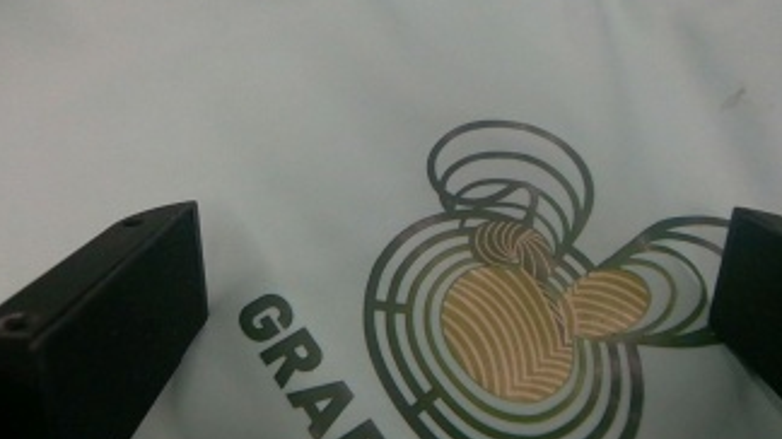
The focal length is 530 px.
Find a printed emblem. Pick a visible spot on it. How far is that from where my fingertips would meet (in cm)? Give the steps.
Where the fingertips would meet: at (446, 211), depth: about 11.2 cm
Printed emblem: at (510, 324), depth: about 9.3 cm
Ahead = object depth - fingertip depth = 9.3 - 11.2 = -1.9 cm
Right of the fingertips: about 1.0 cm
Down from the fingertips: about 1.9 cm
Straight-line distance = sqrt(ahead^2 + right^2 + down^2) = sqrt((-1.9)^2 + 1.0^2 + 1.9^2) = 2.9 cm
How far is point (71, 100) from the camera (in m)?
0.116
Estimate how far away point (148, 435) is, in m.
0.084
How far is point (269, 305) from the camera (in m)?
0.095
